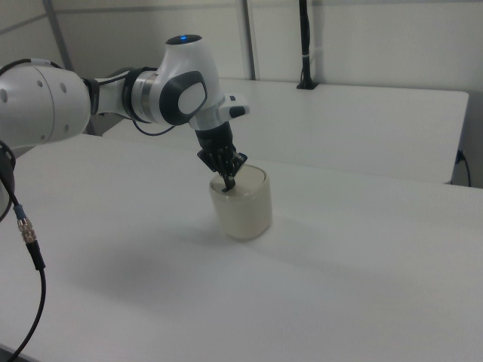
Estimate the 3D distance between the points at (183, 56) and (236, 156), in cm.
24.8
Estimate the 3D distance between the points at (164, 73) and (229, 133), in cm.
21.0
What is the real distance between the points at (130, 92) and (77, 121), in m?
0.202
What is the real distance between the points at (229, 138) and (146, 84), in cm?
22.2
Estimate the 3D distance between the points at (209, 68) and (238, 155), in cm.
20.4
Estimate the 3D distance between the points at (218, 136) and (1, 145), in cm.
46.2
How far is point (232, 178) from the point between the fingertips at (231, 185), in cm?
2.9
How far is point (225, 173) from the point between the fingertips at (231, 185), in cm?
5.2
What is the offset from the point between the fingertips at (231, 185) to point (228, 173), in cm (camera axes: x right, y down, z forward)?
-0.6, -2.9, -4.3
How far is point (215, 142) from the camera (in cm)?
94.9
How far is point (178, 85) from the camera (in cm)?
80.1
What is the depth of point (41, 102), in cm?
59.9
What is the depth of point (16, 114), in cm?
57.6
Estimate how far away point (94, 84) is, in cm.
80.0
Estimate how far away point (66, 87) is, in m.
0.628
